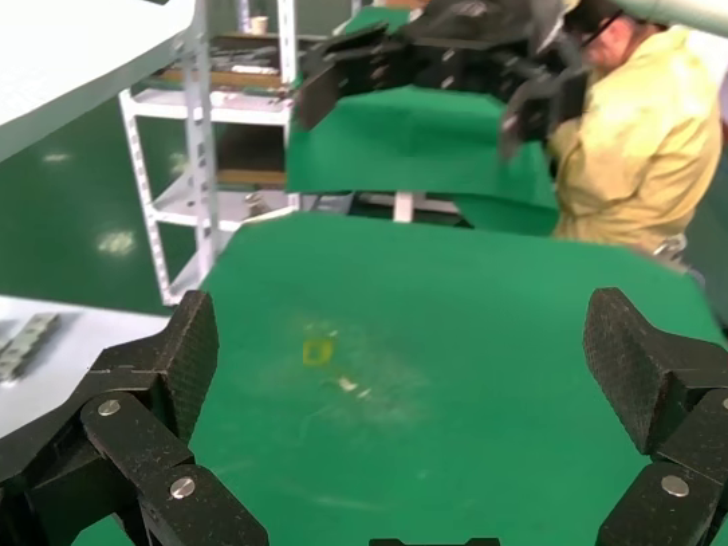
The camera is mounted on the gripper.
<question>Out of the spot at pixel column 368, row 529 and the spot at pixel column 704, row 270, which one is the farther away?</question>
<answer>The spot at pixel column 704, row 270</answer>
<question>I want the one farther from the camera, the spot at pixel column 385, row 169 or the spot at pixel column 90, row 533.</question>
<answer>The spot at pixel column 385, row 169</answer>
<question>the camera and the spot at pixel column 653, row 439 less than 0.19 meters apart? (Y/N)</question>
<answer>Y</answer>
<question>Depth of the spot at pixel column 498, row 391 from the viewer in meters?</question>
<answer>0.558 meters</answer>
